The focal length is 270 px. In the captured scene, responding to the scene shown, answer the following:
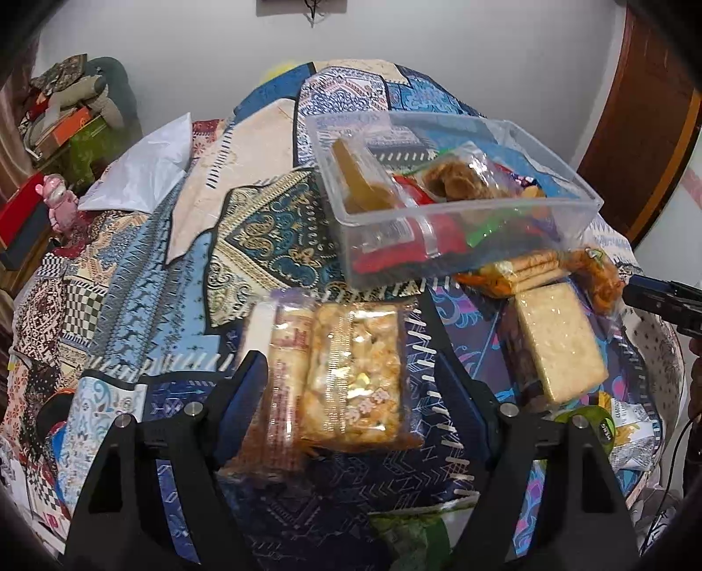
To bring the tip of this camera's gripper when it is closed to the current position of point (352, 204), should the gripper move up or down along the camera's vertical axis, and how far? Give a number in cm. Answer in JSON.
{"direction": "up", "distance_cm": 8.2}

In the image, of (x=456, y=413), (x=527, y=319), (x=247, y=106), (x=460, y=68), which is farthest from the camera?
(x=460, y=68)

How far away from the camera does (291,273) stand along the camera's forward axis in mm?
201

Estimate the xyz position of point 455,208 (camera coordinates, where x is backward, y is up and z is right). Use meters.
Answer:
(-0.139, 0.042, 0.057)

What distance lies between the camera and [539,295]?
14.0cm

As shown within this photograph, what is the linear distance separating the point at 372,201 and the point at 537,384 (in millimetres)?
144

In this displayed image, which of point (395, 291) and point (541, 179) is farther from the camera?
point (541, 179)

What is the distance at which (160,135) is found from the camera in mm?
580

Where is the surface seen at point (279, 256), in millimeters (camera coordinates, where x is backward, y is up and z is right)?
(-213, 22, -59)

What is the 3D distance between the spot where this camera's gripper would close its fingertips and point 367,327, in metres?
0.02

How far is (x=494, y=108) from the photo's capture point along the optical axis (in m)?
1.21

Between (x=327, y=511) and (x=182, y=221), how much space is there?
307 mm

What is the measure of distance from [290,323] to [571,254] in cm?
23.3

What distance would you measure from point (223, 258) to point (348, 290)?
10.8 cm

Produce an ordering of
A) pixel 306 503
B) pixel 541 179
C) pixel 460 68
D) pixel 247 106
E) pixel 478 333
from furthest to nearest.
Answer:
pixel 460 68 > pixel 247 106 > pixel 541 179 > pixel 478 333 > pixel 306 503

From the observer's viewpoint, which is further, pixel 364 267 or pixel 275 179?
pixel 275 179

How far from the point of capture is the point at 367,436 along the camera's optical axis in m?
0.10

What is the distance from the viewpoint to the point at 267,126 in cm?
35.2

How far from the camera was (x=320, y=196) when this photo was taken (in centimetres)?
25.2

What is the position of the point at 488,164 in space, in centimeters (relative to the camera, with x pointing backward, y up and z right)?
(-18.5, 9.7, 11.1)

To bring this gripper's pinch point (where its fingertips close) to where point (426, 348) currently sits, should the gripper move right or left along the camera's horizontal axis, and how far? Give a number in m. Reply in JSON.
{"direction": "right", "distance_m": 0.046}

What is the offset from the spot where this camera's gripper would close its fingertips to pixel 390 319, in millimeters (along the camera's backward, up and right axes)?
(-8, 16, 20)

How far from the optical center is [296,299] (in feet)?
0.54

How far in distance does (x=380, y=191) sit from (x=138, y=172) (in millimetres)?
781

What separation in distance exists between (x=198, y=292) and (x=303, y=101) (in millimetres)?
377

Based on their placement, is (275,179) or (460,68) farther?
(460,68)

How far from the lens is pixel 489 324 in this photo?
16.8 cm
